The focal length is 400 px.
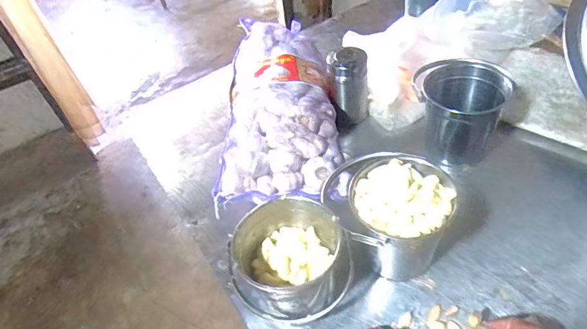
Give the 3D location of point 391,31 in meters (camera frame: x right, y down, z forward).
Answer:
(0.217, -0.298, 0.884)

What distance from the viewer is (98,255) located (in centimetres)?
164.5

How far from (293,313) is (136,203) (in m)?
1.496

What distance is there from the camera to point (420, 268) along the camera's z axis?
0.572 m

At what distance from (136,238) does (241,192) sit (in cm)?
125.5

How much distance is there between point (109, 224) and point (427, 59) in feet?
5.090

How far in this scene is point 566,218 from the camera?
0.602 m

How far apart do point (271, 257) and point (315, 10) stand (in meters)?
1.800

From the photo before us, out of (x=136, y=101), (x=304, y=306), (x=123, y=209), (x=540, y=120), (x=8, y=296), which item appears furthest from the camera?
(x=136, y=101)

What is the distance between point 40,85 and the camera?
1680 millimetres

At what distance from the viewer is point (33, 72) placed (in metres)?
1.619

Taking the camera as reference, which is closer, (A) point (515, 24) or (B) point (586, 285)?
(B) point (586, 285)

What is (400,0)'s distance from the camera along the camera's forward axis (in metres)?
1.040

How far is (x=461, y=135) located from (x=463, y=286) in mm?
252

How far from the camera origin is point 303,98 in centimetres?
70.1

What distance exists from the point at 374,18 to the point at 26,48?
129.8cm

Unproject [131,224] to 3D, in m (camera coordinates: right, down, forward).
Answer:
(-0.725, 0.269, 1.776)

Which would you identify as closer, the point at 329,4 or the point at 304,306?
the point at 304,306

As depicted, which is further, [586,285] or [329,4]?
[329,4]

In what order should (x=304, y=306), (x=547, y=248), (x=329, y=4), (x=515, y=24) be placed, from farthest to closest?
(x=329, y=4) → (x=515, y=24) → (x=547, y=248) → (x=304, y=306)

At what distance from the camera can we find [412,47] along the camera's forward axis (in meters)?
0.799

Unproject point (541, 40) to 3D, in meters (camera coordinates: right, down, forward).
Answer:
(0.524, -0.263, 0.837)

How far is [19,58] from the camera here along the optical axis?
1.555 metres
